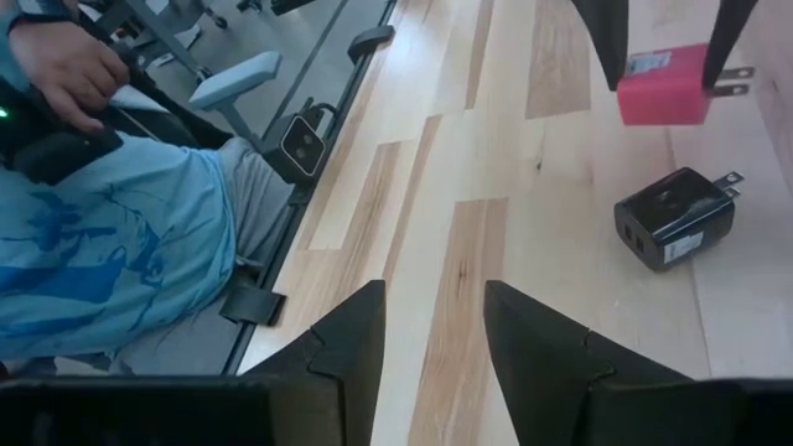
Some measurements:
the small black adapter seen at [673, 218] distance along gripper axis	78 mm
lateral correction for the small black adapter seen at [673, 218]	right
